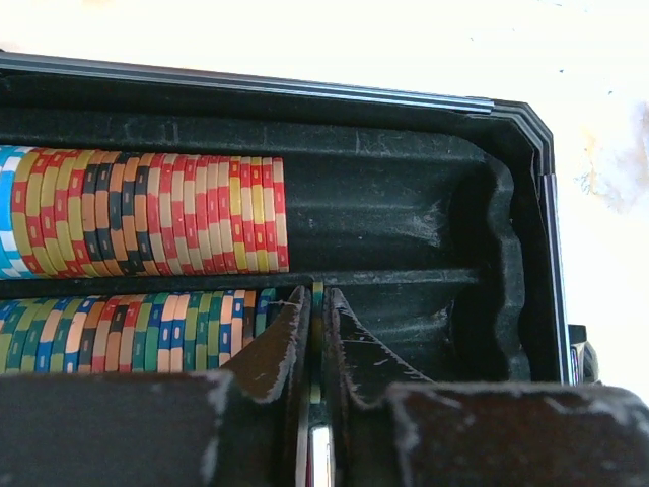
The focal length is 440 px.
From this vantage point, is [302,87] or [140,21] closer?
[302,87]

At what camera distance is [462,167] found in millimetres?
172

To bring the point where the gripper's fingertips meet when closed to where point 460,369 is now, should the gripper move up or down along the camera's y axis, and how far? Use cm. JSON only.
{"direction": "down", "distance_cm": 3.2}

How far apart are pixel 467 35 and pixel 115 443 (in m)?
0.24

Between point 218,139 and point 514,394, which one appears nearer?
point 514,394

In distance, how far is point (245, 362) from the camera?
86mm

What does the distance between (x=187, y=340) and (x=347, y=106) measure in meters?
0.09

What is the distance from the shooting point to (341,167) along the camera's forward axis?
0.17m

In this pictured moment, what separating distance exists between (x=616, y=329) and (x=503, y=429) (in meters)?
0.24

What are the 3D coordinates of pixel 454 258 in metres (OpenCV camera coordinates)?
(0.054, 0.006, 0.184)

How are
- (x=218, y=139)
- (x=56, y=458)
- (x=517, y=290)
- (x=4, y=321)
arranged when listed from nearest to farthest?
(x=56, y=458) < (x=4, y=321) < (x=218, y=139) < (x=517, y=290)

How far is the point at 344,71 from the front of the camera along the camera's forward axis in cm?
19.9

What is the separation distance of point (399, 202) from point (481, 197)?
3.3 cm

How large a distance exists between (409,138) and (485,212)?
4.2cm

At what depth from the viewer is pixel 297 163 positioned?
0.16m

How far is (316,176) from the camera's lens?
0.555ft

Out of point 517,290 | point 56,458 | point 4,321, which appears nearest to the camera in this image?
point 56,458

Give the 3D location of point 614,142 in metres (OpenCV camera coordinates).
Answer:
(0.161, -0.056, 0.244)

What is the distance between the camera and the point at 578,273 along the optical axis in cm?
22.7

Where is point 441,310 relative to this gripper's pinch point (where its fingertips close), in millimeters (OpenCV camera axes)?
(52, 9, 38)

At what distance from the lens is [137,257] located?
0.418 ft

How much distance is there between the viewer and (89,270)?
0.420ft

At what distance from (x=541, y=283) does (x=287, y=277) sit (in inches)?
3.66

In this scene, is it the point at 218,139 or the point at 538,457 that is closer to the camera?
the point at 538,457

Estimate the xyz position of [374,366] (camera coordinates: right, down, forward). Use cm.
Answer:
(1.0, 2.3, 8.4)

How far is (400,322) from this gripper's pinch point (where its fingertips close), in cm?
5.0

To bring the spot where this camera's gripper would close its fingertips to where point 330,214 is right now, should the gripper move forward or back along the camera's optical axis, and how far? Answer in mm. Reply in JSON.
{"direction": "forward", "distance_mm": 31}
